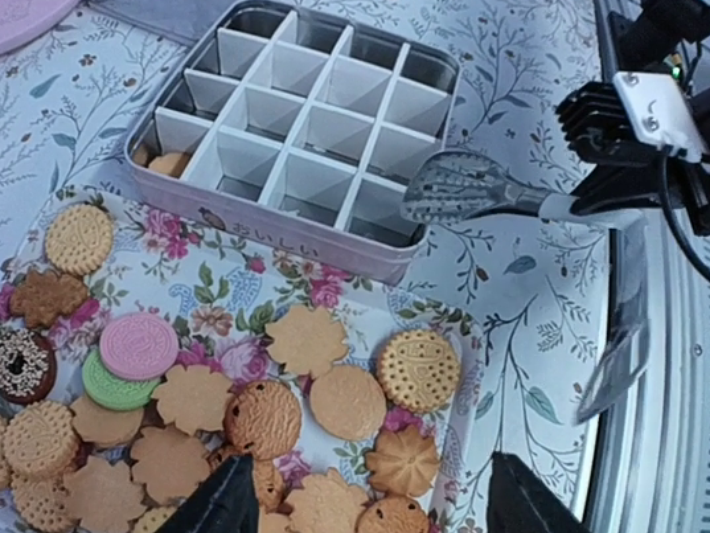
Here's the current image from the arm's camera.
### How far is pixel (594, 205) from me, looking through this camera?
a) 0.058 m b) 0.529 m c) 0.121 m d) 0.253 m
d

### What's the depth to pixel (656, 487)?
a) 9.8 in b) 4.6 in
a

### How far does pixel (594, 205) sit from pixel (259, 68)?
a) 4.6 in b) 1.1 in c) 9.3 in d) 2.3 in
c

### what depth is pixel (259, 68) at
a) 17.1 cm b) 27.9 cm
b

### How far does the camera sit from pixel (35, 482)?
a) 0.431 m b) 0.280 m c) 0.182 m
c

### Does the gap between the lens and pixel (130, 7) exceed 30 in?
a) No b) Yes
a

